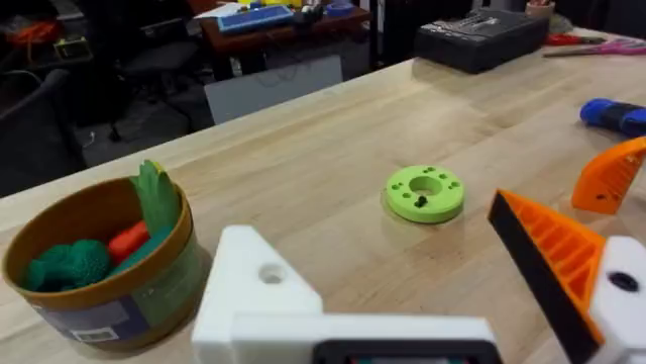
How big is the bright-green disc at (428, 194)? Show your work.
Physical size ≈ 8.6 cm
Endpoints: (386, 194), (463, 194)
Apparent size = 463 - 386 = 77 px
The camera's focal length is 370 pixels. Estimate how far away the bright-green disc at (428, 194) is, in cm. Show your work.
Depth = focal length * physical size / apparent size = 370 * 8.6 / 77 = 41.3 cm
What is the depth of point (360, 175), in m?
0.490
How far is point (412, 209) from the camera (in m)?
0.402
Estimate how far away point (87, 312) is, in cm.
26.5
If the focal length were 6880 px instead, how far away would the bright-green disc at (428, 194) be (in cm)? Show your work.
Depth = focal length * physical size / apparent size = 6880 * 8.6 / 77 = 768.4 cm
